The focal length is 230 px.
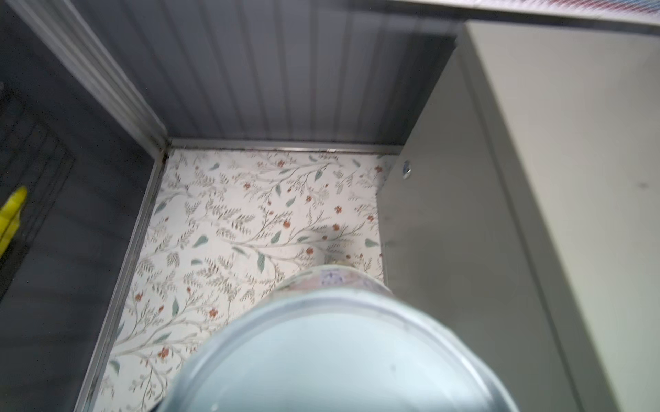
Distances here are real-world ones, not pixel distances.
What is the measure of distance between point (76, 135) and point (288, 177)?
366 mm

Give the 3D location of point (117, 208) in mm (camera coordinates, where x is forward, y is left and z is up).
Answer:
(472, 435, -5)

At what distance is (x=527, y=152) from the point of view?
0.527 ft

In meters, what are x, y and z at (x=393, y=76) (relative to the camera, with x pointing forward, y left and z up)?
(0.456, -0.125, 0.240)

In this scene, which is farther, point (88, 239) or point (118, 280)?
point (118, 280)

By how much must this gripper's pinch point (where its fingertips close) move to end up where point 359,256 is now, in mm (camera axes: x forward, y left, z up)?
(386, -62, -47)

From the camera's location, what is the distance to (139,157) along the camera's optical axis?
1.744ft

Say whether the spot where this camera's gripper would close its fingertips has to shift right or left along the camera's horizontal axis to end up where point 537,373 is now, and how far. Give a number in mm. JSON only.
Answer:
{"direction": "right", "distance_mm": 132}

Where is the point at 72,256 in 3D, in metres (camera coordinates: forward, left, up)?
(0.381, 0.425, -0.078)

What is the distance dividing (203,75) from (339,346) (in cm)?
52.7

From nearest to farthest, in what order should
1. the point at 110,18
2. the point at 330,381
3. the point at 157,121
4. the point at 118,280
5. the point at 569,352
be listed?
the point at 330,381
the point at 569,352
the point at 110,18
the point at 118,280
the point at 157,121

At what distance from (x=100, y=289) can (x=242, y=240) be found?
0.871 ft

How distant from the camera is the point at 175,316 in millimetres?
413

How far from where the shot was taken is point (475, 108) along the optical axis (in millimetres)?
203

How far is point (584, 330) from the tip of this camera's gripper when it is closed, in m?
0.13

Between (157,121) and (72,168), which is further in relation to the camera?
(157,121)

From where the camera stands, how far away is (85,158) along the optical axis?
0.40m

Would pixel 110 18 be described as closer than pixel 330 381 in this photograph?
No

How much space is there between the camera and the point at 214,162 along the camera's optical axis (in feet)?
1.78

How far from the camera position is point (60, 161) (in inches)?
14.31

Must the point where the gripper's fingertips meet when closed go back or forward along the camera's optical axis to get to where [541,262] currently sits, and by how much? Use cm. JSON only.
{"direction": "forward", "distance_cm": 4.7}

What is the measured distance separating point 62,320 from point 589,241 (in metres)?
0.64

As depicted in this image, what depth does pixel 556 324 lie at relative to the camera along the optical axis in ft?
0.43

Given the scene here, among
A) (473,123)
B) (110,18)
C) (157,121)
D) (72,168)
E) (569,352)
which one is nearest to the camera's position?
(569,352)

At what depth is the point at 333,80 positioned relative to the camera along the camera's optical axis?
0.46m

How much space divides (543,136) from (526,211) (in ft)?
0.19

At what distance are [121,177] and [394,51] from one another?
23.33 inches
